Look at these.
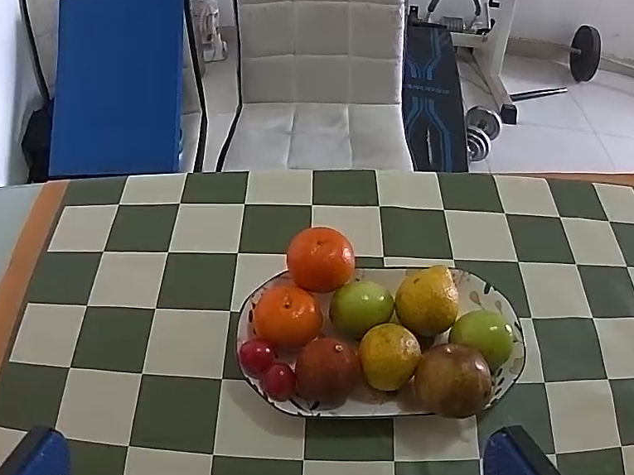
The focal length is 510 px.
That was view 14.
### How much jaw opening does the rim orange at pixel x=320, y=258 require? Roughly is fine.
63 mm

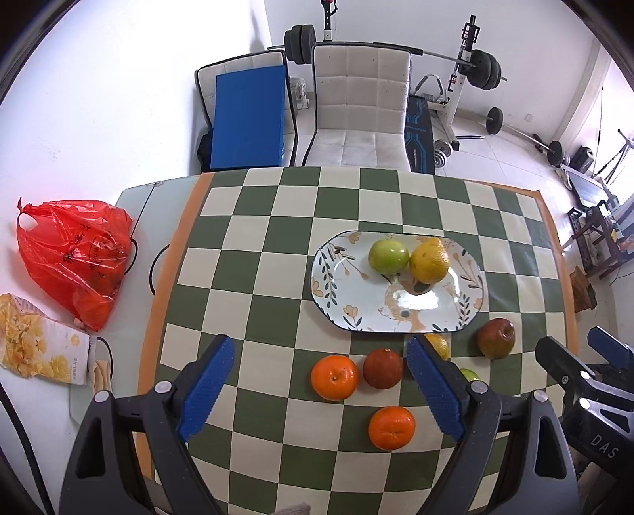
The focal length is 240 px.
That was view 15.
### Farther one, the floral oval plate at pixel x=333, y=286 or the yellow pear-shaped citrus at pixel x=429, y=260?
the floral oval plate

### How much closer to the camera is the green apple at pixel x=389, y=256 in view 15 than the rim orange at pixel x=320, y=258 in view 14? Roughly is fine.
128 mm

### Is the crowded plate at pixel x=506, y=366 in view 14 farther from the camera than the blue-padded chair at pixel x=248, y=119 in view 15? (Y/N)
N

